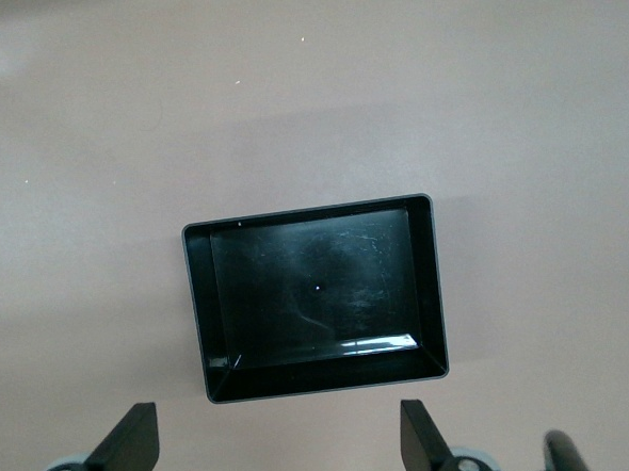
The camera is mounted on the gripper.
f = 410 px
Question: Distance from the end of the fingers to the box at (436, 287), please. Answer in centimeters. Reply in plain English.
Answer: 43.0 cm.

